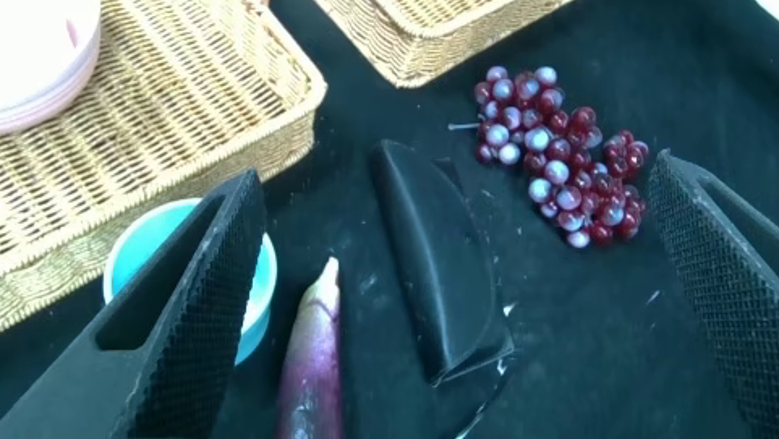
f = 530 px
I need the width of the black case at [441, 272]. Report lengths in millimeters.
64 millimeters

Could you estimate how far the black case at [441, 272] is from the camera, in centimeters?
35.4 centimeters

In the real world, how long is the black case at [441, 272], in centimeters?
16.8 centimeters

